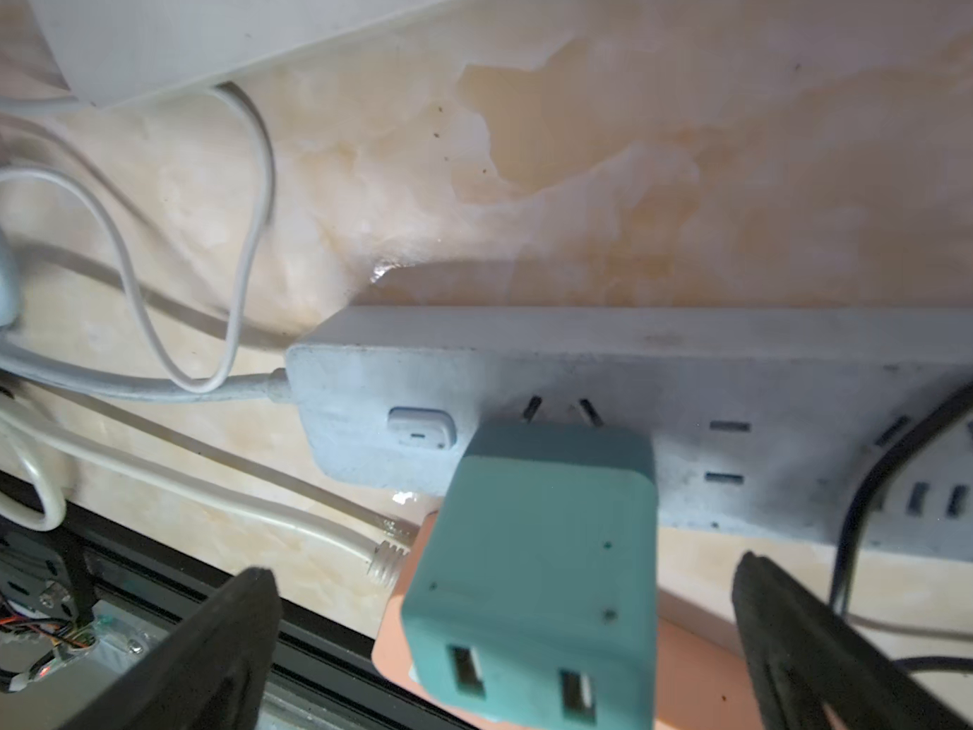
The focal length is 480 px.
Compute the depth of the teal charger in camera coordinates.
About 7.4 centimeters
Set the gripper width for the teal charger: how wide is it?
About 4.0 centimeters
